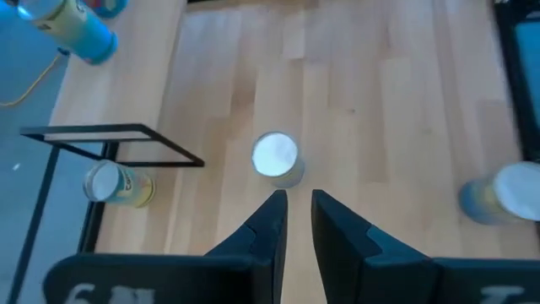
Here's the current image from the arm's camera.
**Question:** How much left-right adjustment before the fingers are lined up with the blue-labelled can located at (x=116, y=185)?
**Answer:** 257mm to the left

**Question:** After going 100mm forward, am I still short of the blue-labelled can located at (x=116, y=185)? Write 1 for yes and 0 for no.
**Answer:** 1

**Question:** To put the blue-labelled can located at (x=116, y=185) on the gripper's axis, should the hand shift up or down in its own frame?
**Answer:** down

